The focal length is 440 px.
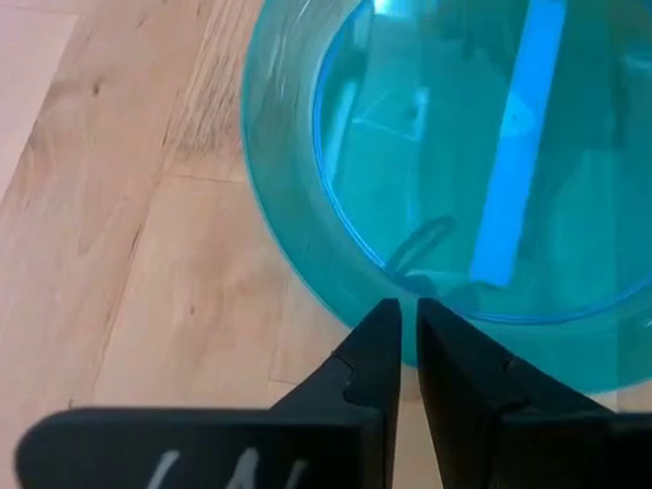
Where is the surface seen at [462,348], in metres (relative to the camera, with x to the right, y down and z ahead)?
(0.024, 0.018, 0.076)

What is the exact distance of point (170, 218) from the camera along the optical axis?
139 mm

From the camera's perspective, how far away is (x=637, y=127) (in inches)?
5.08

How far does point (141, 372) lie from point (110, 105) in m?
0.089

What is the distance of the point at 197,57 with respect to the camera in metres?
0.157

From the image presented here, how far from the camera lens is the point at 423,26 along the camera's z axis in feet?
0.483

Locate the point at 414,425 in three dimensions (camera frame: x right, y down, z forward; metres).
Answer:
(0.024, 0.048, 0.113)

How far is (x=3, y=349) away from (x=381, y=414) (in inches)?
4.93

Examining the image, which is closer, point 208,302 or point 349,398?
point 349,398

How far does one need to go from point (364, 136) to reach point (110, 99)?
0.087 meters

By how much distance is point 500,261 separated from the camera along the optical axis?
0.410 feet

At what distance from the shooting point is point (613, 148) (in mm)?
129

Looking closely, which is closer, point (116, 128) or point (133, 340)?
point (133, 340)

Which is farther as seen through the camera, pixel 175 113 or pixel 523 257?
pixel 175 113

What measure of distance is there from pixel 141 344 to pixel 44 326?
0.097 ft

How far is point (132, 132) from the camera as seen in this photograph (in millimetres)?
150

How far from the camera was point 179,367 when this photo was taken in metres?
0.125

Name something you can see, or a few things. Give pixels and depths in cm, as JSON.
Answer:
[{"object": "cyan plate", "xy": [501, 162], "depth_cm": 13.3}]
